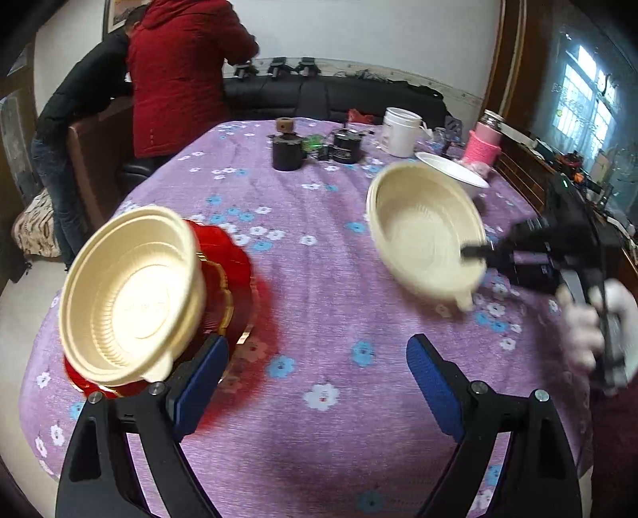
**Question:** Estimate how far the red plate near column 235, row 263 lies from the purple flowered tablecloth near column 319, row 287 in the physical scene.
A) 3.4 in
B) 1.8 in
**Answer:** A) 3.4 in

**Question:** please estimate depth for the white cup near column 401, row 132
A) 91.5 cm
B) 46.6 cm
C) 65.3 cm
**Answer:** B) 46.6 cm

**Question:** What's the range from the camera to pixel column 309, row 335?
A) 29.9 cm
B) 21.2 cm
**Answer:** B) 21.2 cm

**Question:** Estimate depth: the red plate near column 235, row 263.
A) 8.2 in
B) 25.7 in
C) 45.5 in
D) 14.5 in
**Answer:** A) 8.2 in

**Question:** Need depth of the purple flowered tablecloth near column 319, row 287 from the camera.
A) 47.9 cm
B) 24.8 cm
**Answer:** B) 24.8 cm

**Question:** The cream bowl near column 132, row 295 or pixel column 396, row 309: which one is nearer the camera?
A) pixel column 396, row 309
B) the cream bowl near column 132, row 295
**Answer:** B) the cream bowl near column 132, row 295

